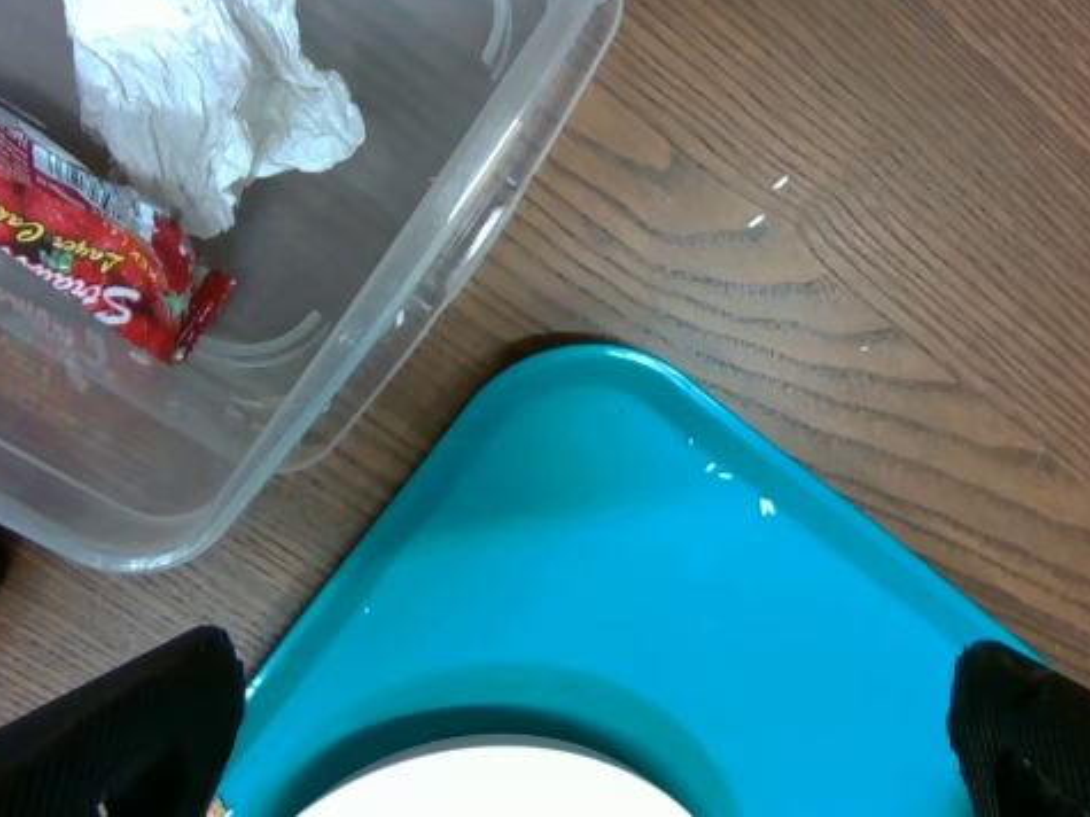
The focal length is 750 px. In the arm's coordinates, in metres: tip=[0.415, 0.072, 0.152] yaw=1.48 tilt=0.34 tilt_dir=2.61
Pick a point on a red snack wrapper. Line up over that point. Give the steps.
Red snack wrapper: at (74, 223)
Going straight down, the gripper lands at: (524, 440)
Error right in the image ~ -0.117 m
Error up in the image ~ 0.064 m
Image right, in the arm's axes = (cos(yaw), sin(yaw)) = (cos(1.48), sin(1.48)) = (0.091, 0.996)
Image up, in the arm's axes = (-sin(yaw), cos(yaw)) = (-0.996, 0.091)
Move = error right * image right + error up * image up = -0.117 * (0.091, 0.996) + 0.064 * (-0.996, 0.091) = (-0.074, -0.111) m
New position = tip + move = (0.415, 0.072) + (-0.074, -0.111) = (0.341, -0.039) m
Length of the move = sqrt((-0.074)**2 + (-0.111)**2) = 0.133 m
Lined up before the move (within 0.02 m)? 0.133 >= 0.02, so no
